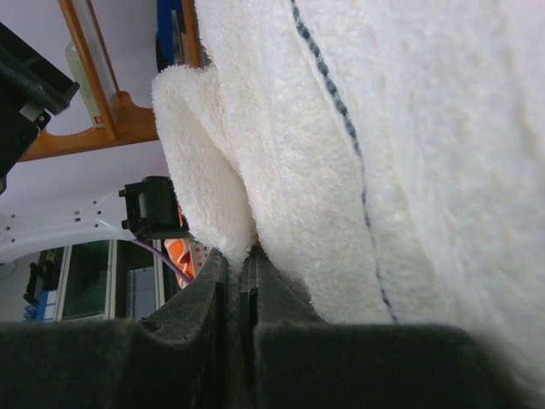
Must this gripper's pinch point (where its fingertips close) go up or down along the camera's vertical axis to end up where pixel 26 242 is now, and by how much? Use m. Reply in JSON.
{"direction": "down", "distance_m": 0.031}

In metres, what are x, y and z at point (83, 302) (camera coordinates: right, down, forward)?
(-1.093, 0.565, 2.080)

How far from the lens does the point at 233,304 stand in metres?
0.104

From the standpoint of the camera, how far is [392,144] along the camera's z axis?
0.074 m

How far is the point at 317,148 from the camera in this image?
9.2 centimetres

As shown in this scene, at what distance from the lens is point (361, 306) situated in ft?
0.295

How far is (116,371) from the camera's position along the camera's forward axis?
1.20 inches

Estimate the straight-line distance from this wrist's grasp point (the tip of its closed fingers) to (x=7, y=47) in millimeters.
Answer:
170

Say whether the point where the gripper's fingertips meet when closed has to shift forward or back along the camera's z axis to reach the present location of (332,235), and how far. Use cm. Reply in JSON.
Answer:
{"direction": "back", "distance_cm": 5.6}

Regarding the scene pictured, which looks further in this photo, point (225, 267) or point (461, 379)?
point (225, 267)

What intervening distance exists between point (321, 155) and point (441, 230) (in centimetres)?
3.4

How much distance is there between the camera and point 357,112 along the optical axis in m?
0.081

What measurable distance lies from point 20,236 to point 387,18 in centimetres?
54.7

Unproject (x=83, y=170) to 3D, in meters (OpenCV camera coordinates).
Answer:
(-0.423, -0.075, 0.808)

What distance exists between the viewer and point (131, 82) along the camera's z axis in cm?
63.5

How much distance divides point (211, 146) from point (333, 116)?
0.064 metres

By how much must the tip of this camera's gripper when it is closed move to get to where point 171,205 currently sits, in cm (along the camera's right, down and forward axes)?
(-13.0, -1.8, 36.7)

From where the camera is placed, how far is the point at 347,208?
0.290 ft

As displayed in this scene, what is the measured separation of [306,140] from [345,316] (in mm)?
45

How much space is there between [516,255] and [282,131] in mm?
61

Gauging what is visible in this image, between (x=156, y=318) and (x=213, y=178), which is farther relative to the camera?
(x=213, y=178)

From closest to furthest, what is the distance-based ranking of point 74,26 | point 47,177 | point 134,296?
1. point 74,26
2. point 47,177
3. point 134,296

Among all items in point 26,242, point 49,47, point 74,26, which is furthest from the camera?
point 49,47

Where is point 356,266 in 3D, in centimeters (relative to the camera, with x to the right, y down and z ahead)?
(2.0, 1.5, 8.9)

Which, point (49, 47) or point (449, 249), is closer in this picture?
point (449, 249)

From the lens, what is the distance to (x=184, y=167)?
0.140 meters

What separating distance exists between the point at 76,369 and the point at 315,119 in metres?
0.074
